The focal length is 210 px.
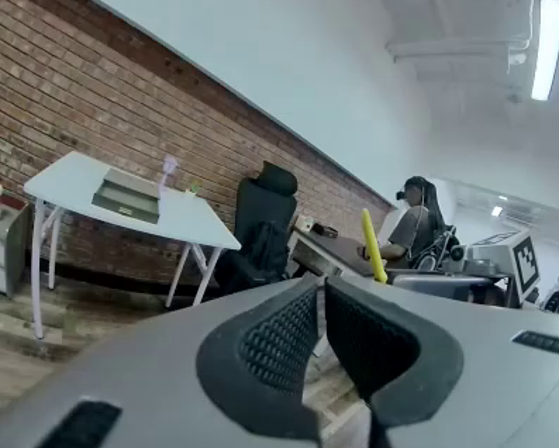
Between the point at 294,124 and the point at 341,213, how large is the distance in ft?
4.127

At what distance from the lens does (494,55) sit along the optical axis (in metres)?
0.813

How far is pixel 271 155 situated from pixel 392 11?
1.927 meters

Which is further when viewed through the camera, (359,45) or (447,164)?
(447,164)

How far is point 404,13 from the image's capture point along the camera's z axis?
1.168 meters

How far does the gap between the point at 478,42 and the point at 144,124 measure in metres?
2.477

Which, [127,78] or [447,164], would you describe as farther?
[447,164]

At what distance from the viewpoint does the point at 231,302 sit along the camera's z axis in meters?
0.094

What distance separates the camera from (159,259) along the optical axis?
1.359 meters

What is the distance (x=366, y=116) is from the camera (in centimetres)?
166.8

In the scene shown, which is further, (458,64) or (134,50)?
(458,64)

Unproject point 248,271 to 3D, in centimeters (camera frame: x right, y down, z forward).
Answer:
(-14.7, 22.4, 103.4)

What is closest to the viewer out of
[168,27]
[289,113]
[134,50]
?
[168,27]

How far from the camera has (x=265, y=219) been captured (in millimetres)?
1413

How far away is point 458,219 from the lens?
4482 mm

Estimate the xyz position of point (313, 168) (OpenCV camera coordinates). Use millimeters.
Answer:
(287, -477, 1769)

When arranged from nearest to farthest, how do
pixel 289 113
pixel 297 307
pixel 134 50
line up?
pixel 297 307 → pixel 134 50 → pixel 289 113

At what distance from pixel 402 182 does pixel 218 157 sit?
246.6 cm

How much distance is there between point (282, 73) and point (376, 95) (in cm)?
109.8

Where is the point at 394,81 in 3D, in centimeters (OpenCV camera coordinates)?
(120.1, -148.5, 168.7)

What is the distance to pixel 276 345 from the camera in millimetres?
85

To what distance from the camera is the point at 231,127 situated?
124.6cm

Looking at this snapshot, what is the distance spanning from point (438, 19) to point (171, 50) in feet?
7.449
